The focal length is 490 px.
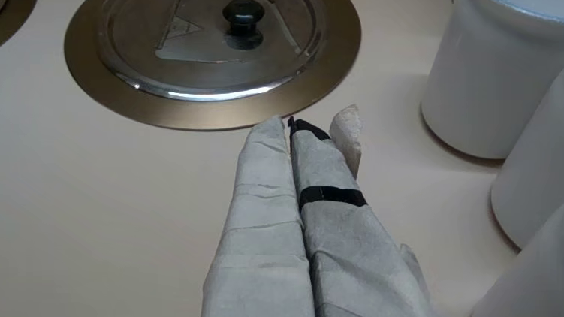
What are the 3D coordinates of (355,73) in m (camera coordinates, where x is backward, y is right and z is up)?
(-0.470, 0.070, 0.081)

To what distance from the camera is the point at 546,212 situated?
1.026ft

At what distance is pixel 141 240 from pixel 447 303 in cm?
21.4

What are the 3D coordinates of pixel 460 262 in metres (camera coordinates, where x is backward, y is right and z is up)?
(-0.346, 0.124, -0.072)

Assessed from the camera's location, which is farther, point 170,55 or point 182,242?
point 170,55

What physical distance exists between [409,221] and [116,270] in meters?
0.214

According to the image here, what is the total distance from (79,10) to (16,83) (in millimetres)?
120

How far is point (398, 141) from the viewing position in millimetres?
416

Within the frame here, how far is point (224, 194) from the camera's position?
1.232 feet

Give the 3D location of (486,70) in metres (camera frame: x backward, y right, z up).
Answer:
(-0.340, 0.139, 0.060)

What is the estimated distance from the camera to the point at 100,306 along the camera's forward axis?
313 millimetres

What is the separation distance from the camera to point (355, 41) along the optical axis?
0.497 m

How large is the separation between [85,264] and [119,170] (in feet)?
0.277

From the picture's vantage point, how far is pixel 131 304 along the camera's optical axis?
31.5cm

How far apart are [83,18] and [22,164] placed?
198mm

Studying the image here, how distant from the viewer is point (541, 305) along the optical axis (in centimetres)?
22.7

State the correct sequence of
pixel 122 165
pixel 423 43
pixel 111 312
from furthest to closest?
pixel 423 43 > pixel 122 165 > pixel 111 312

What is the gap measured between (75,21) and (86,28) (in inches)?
0.78

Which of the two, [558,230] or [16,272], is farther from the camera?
[16,272]

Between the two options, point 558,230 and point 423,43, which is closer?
point 558,230

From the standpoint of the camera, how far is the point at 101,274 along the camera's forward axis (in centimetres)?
32.7

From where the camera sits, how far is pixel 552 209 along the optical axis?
306mm

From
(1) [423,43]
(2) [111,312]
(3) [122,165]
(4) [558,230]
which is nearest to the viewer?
(4) [558,230]
